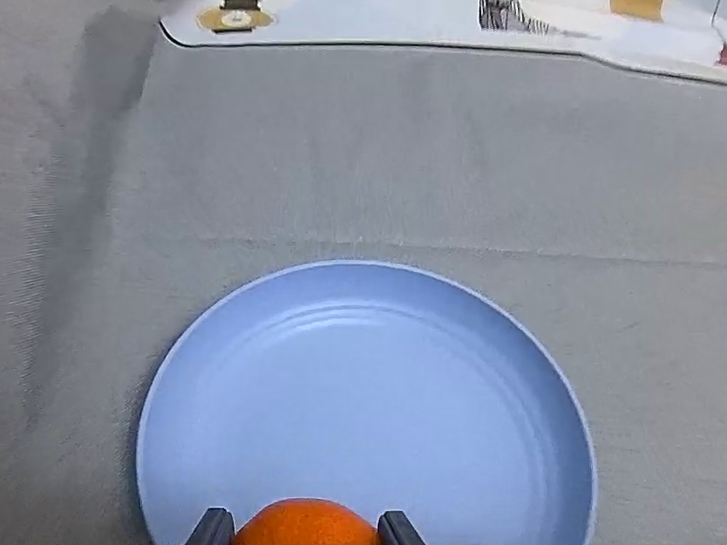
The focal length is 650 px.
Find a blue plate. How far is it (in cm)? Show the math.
Location: (363, 385)
Edge pixels: (147, 394), (588, 431)
Span in pixels = √((588 − 147)² + (431 − 394)²) = 443 px
True span ≈ 19.8 cm
Distance = focal length × true span ÷ span in pixels = 650 × 19.8 ÷ 443 = 29.1 cm
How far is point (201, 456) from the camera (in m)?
0.272
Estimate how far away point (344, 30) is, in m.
0.472
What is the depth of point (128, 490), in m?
0.260
